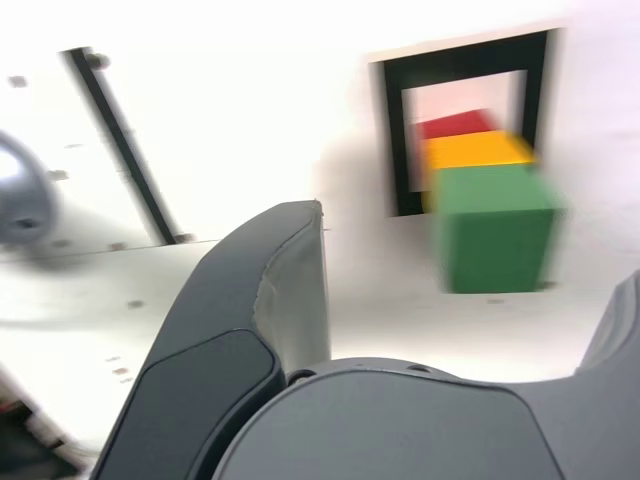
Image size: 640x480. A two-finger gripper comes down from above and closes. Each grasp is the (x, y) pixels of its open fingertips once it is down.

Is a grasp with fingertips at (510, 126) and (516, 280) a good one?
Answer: Yes

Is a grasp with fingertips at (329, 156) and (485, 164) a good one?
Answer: No

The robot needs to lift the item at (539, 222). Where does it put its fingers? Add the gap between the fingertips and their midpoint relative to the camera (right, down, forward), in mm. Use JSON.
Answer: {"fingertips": [[410, 250], [563, 172]], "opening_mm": 73, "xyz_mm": [75, -12, 178]}

